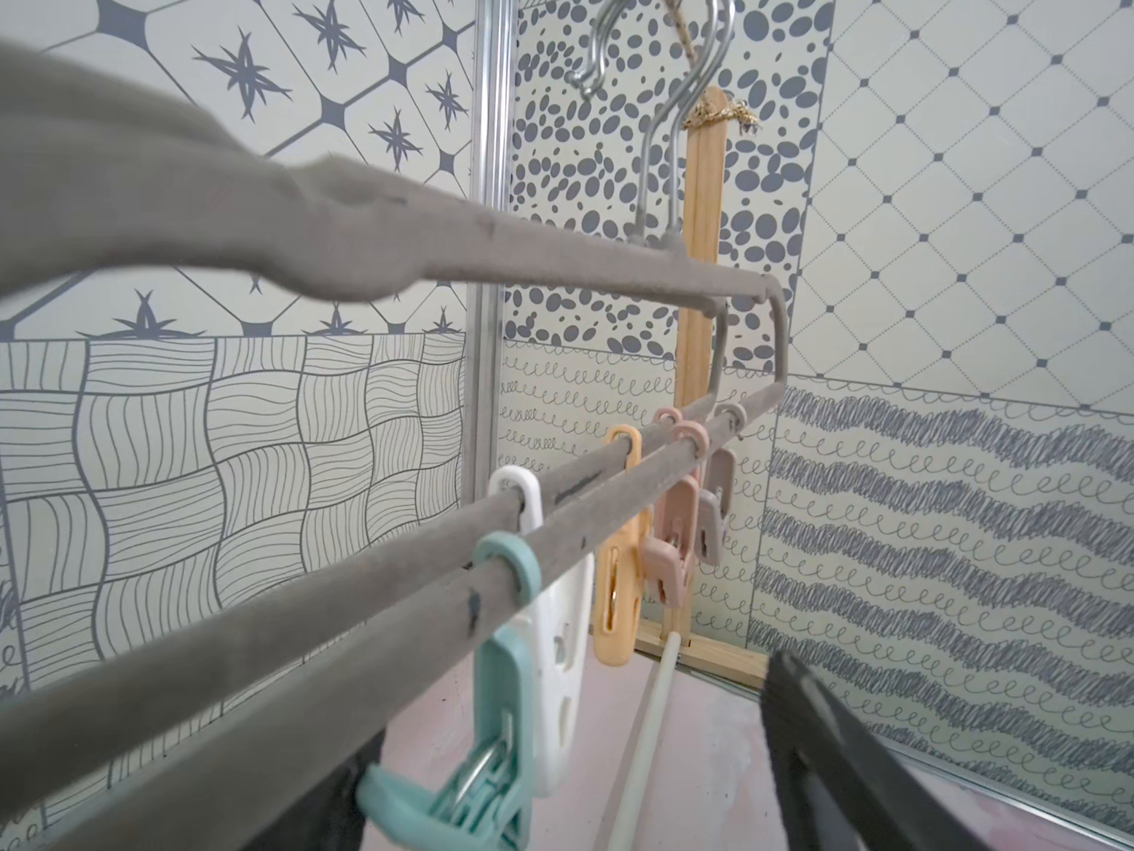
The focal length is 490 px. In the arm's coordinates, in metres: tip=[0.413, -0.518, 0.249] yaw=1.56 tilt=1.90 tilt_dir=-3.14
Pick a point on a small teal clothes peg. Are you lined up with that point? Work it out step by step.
Small teal clothes peg: pixel (474, 818)
Spot straight below the gripper: (574, 681)
Offset right in the picture ≈ -0.018 m
Offset up in the picture ≈ -0.005 m
Picture right, in the arm's axes = (cos(yaw), sin(yaw)) = (cos(1.56), sin(1.56)) = (0.011, 1.000)
Picture up, in the arm's axes = (-sin(yaw), cos(yaw)) = (-1.000, 0.011)
Move = offset right * picture right + offset up * picture up = -0.018 * (0.011, 1.000) + (-0.005) * (-1.000, 0.011) = (0.005, -0.018) m
Target = tip + move = (0.413, -0.518) + (0.005, -0.018) = (0.418, -0.536) m
Distance to move = sqrt(0.005^2 + (-0.018)^2) = 0.019 m
Lined up (within 0.02 m)? 0.019 < 0.02, so yes
